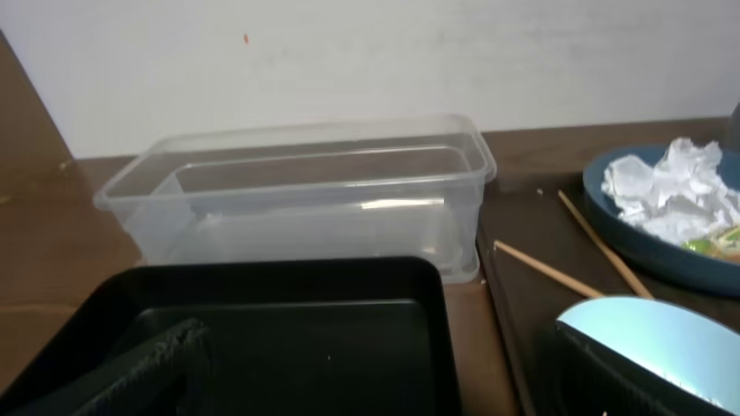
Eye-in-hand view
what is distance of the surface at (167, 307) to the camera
32.4 centimeters or so.
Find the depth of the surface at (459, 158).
I'd say 37.3 centimeters.
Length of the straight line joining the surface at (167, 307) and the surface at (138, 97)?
I'd say 41.0 centimeters.
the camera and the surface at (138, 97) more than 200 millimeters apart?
yes
